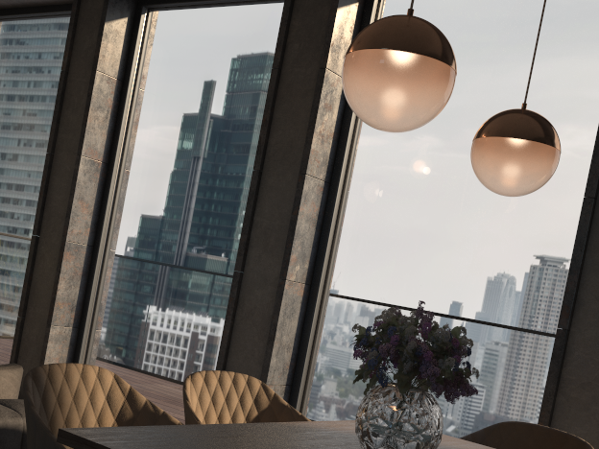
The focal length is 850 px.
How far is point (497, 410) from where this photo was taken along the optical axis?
4.26 meters

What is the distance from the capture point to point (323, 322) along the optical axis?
4926 mm

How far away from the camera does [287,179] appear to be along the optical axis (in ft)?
16.1

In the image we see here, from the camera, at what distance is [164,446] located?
1.73 meters

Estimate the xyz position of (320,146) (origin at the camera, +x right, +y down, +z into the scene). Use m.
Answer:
(0.11, -0.44, 4.89)

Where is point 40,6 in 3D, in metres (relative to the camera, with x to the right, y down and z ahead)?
(-2.05, -1.72, 6.85)

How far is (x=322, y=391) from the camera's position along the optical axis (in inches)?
191

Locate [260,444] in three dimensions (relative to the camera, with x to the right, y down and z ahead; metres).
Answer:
(-0.09, 0.52, 1.97)

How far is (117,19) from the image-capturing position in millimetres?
6073

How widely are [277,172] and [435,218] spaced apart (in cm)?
95

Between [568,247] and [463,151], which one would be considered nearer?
[568,247]

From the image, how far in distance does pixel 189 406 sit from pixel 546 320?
2.28 metres

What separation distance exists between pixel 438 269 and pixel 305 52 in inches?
57.8

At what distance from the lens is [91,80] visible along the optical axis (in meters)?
5.97

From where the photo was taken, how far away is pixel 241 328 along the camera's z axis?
16.1 ft

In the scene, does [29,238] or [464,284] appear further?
[29,238]

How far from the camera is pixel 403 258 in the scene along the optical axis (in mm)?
4712

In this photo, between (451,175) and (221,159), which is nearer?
(451,175)

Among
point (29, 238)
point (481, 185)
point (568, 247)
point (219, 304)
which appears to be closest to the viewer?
point (568, 247)

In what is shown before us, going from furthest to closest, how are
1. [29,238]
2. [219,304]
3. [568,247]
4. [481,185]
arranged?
1. [29,238]
2. [219,304]
3. [481,185]
4. [568,247]

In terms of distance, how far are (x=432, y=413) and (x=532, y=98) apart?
2.83 metres

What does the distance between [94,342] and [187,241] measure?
1.08 metres

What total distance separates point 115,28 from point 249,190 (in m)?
1.86
